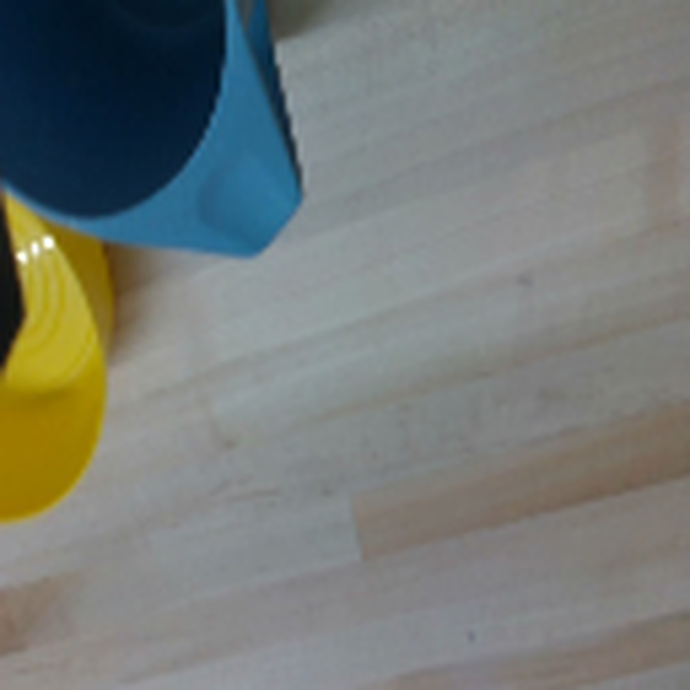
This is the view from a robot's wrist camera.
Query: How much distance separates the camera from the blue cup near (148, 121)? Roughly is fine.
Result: Seen from the camera, the blue cup near (148, 121) lies at a depth of 21 centimetres.
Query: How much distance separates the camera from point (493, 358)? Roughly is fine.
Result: Seen from the camera, point (493, 358) lies at a depth of 31 centimetres.
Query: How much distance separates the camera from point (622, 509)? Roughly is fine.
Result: Seen from the camera, point (622, 509) lies at a depth of 34 centimetres.
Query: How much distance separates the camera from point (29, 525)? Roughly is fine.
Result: Seen from the camera, point (29, 525) lies at a depth of 35 centimetres.
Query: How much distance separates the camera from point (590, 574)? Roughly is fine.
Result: Seen from the camera, point (590, 574) lies at a depth of 36 centimetres.
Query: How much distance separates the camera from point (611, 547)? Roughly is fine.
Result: Seen from the camera, point (611, 547) lies at a depth of 35 centimetres.
